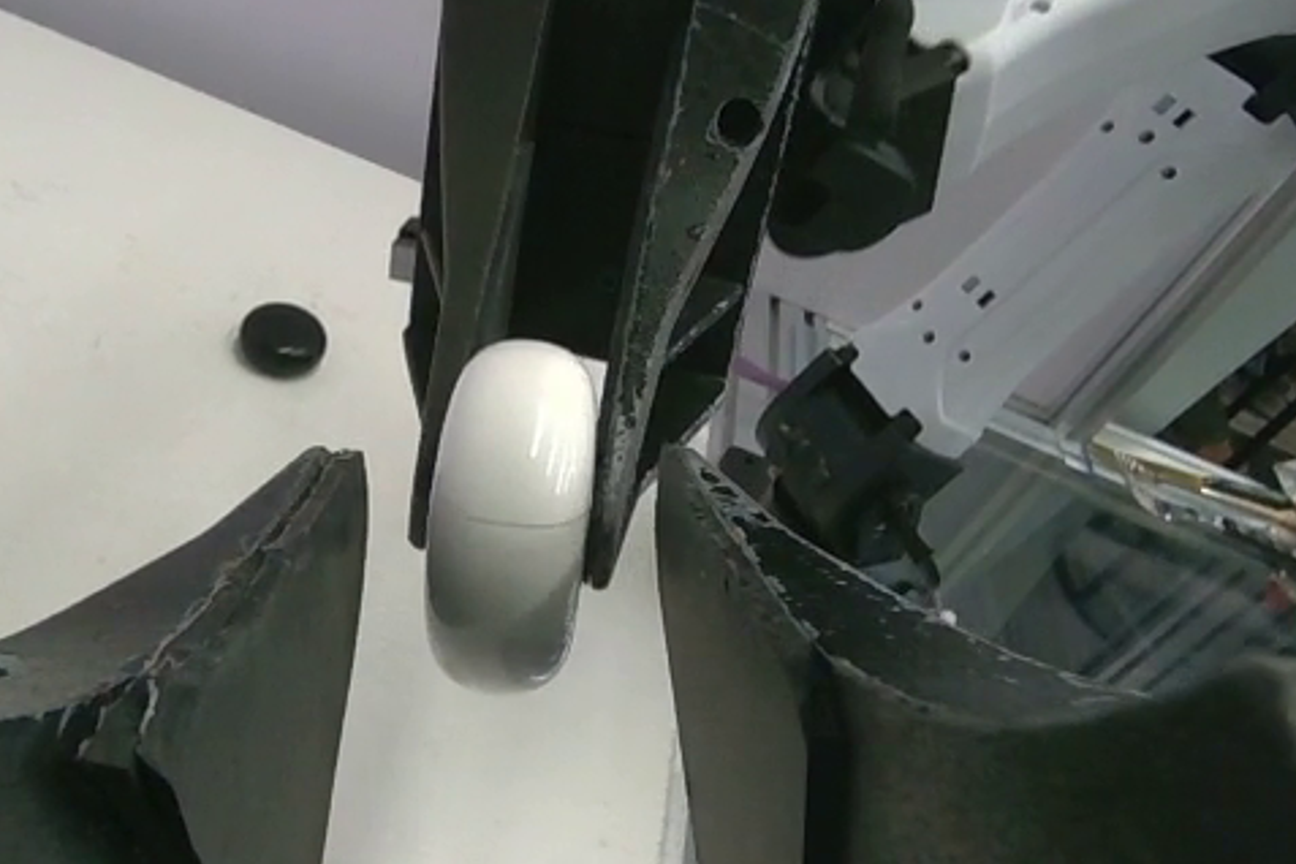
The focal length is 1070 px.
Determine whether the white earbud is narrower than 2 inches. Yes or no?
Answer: Yes
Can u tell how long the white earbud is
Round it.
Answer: 2 inches
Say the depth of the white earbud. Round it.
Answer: 5 inches
